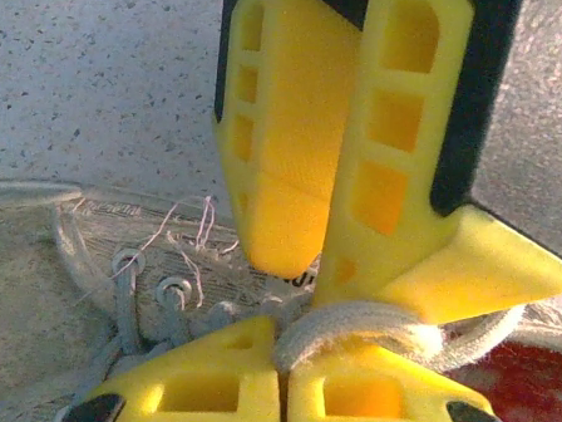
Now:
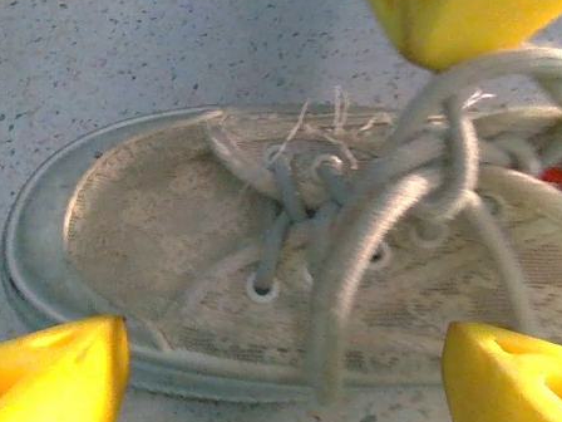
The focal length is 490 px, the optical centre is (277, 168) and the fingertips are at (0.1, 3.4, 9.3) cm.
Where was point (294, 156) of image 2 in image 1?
[144, 268]
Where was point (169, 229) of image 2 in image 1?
out of view
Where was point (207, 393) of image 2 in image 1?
out of view
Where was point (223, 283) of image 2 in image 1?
[27, 417]
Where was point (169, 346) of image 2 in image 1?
out of view
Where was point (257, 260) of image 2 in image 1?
[73, 393]
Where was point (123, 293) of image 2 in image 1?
out of view
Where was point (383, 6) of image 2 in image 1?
[239, 208]
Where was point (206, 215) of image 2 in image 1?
[37, 310]
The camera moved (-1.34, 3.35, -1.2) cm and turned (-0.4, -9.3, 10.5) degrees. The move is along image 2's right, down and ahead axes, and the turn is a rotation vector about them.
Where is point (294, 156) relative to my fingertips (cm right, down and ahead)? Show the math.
In image 1: (144, 268)
Lens distortion: small
Corrected for the turn = (144, 268) rotated by (0.4, 9.3, -10.5) degrees = (246, 277)
Shift in y = 277 - 156 = 121 px
Pixels from centre = 277 - 168 = 109 px
Depth = (focal length * move down - pixels from centre * move ahead) / shift = (490 * 3.35 - 109 * (-1.2)) / 121 = (1641.5 - (-130.8)) / 121 = 1772.3 / 121 = 14.6 cm
Right of the camera = (x - centre x) * depth / focal length = (294 - 277) * 14.6 / 490 = 0.5 cm
Down from the camera = (y - centre y) * depth / focal length = (156 - 168) * 14.6 / 490 = -0.4 cm
From the fingertips = (right, down, depth) - fingertips = (0.5, -0.4, 14.6) - (0.1, 3.4, 9.3) = (0.4, -3.8, 5.3) cm
Between the fingers? no
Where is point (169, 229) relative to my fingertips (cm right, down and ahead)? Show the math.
In image 1: out of view, so can't triangulate
Depth by eye: about 15.5 cm
Right of the camera = (x - centre x) * depth / focal length = (169 - 277) * 15.5 / 490 = -3.4 cm
Down from the camera = (y - centre y) * depth / focal length = (229 - 168) * 15.5 / 490 = 1.9 cm
From the fingertips = (right, down, depth) - fingertips = (-3.4, 1.9, 15.5) - (0.1, 3.4, 9.3) = (-3.5, -1.5, 6.2) cm
Between the fingers? no
